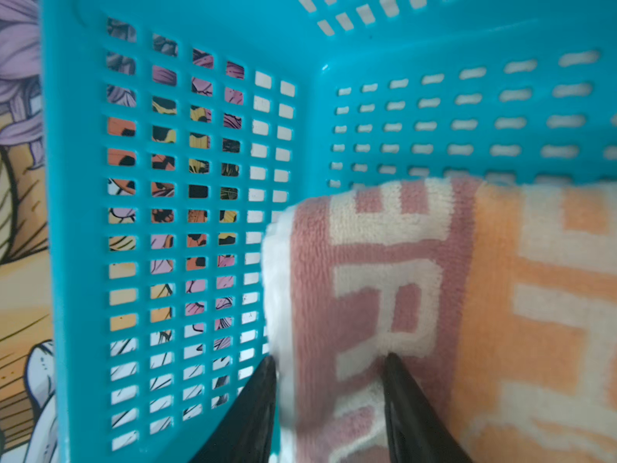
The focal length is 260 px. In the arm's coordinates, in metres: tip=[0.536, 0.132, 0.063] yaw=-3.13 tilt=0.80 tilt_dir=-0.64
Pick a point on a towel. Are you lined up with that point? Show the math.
Towel: pixel (534, 294)
Spot straight below the gripper: (329, 373)
Error right in the image: about 0.058 m
Error up in the image: about 0.031 m
Image right, in the arm's axes = (cos(yaw), sin(yaw)) = (cos(-3.13), sin(-3.13)) = (-1.000, -0.012)
Image up, in the arm's axes = (-sin(yaw), cos(yaw)) = (0.012, -1.000)
Move = error right * image right + error up * image up = 0.058 * (-1.000, -0.012) + 0.031 * (0.012, -1.000) = (-0.058, -0.032) m
New position = tip + move = (0.536, 0.132) + (-0.058, -0.032) = (0.478, 0.100) m
Distance to move = sqrt((-0.058)^2 + (-0.032)^2) = 0.066 m
Lined up (within 0.02 m)? 0.066 >= 0.02, so no
